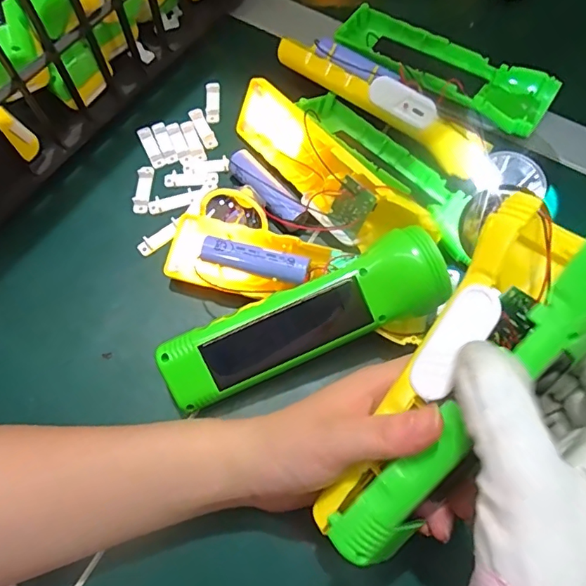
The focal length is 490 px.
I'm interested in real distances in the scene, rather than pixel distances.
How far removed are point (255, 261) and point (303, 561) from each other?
0.164 m

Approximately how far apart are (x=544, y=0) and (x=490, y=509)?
0.636 metres

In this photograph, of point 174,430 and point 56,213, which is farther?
point 56,213

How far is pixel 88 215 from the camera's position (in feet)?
1.102

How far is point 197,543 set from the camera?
0.853 ft

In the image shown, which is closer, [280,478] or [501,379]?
[501,379]

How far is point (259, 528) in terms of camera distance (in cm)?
26.2

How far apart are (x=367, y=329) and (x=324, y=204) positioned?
10.3 cm

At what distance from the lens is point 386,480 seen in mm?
192

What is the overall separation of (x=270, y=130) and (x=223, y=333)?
156 millimetres

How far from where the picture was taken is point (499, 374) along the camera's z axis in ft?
0.549

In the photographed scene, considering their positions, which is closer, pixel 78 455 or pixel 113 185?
pixel 78 455

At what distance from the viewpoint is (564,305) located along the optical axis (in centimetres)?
17.2

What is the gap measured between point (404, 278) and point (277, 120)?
0.148 meters

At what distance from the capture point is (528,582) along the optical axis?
14.8cm

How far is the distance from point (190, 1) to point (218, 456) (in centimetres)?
34.9

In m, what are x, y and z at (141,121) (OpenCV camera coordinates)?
(-0.113, -0.127, 0.366)

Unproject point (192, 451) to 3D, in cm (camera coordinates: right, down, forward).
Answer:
(-4.6, 7.3, 22.6)

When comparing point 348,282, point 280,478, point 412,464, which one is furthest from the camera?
point 348,282

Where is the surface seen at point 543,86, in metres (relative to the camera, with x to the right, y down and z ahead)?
(0.180, -0.148, 0.353)

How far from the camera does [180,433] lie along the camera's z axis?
9.18 inches

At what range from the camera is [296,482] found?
0.689 ft

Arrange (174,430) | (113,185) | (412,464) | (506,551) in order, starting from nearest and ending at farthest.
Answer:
(506,551)
(412,464)
(174,430)
(113,185)
